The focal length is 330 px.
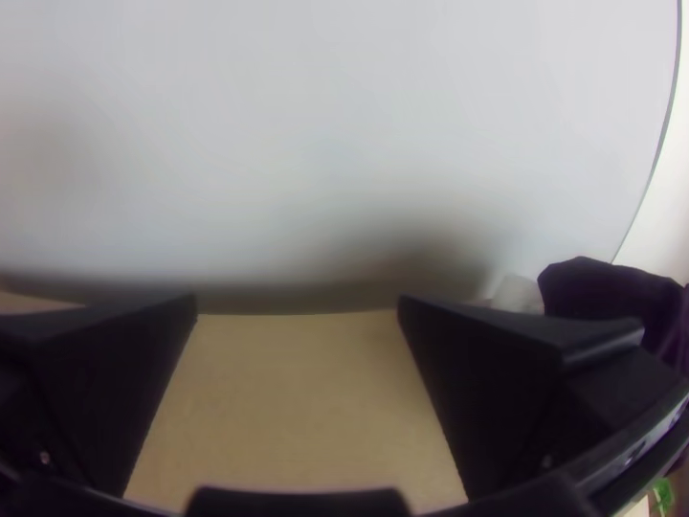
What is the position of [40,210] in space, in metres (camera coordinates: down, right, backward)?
(-0.070, -0.551, -0.405)

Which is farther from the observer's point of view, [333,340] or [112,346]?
[333,340]

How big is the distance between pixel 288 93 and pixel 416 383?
0.354m

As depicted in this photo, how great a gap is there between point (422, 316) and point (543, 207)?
0.502m

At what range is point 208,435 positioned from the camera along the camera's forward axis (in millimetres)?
287

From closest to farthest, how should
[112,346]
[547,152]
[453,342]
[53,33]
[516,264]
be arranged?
[112,346]
[453,342]
[53,33]
[547,152]
[516,264]

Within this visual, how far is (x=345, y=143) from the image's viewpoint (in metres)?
0.386

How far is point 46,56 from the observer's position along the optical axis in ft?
0.773

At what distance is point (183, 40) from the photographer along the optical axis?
10.82 inches

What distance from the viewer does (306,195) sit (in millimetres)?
436

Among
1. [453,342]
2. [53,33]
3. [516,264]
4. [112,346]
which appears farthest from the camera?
[516,264]

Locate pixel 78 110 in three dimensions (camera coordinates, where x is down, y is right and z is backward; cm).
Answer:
(-19.4, -35.9, -30.4)

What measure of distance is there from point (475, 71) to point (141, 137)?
0.435 metres

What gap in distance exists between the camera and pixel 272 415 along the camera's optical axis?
12.18 inches

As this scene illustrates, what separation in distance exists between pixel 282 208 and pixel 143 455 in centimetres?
36.6

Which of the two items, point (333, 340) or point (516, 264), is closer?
point (333, 340)

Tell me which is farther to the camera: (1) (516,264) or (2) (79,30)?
(1) (516,264)

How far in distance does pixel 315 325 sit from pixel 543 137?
408mm

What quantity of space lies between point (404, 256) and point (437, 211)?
0.096 meters

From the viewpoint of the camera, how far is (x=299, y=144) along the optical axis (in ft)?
1.255

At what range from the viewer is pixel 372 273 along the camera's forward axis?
54.6 cm

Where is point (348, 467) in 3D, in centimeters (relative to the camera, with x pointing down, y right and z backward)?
(20.2, 1.1, -27.1)

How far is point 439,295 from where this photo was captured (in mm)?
599
